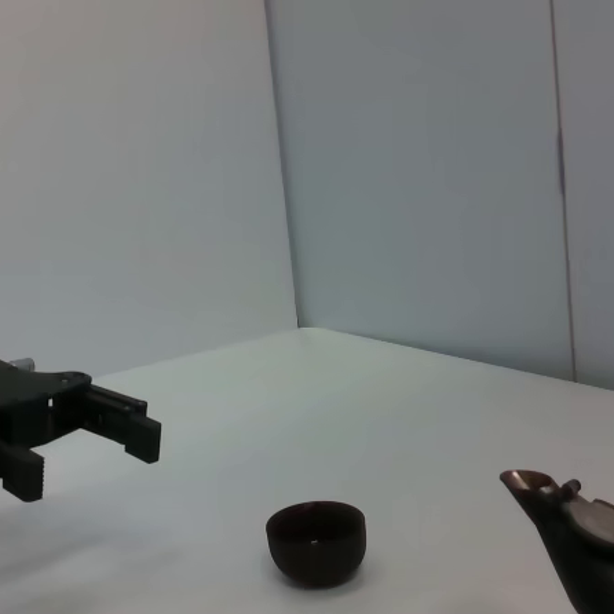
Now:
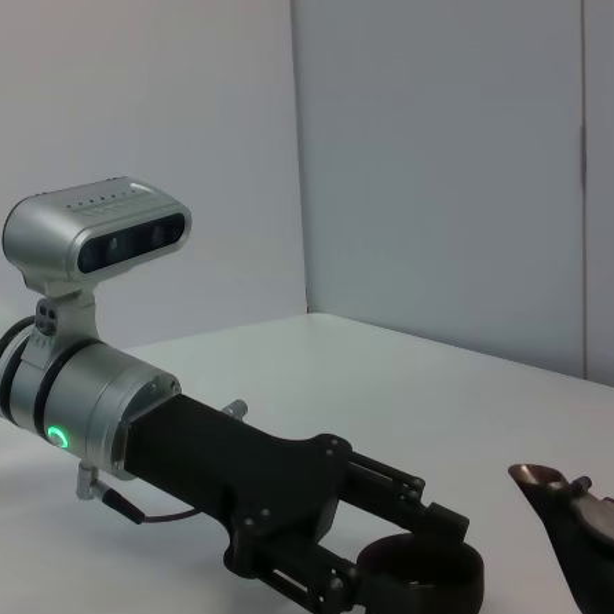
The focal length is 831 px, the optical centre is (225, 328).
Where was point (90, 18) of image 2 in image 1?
[71, 47]
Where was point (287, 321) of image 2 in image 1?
[279, 336]
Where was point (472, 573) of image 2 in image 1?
moved
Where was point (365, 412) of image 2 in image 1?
[360, 423]
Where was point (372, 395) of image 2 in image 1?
[366, 407]
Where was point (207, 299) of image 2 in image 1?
[199, 318]
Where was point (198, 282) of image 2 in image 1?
[190, 302]
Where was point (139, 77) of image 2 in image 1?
[123, 103]
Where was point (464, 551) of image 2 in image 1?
moved
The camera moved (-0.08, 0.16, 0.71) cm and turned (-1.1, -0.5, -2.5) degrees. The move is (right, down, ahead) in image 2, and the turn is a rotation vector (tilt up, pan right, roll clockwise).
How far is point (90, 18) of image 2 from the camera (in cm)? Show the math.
Match in image 1: (71, 47)
Lens distortion: small
Corrected for the turn = (71, 47) rotated by (1.1, 0.5, 2.5) degrees = (90, 23)
Parallax in y = 23 − 18 = 5 px, too small to triangulate
Depth by eye ≈ 81.7 cm
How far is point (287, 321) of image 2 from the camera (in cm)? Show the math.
Match in image 1: (279, 336)
Lens distortion: small
Corrected for the turn = (279, 336) rotated by (1.1, 0.5, 2.5) degrees = (286, 323)
Parallax in y = 323 − 321 = 2 px, too small to triangulate
Depth by eye ≈ 97.0 cm
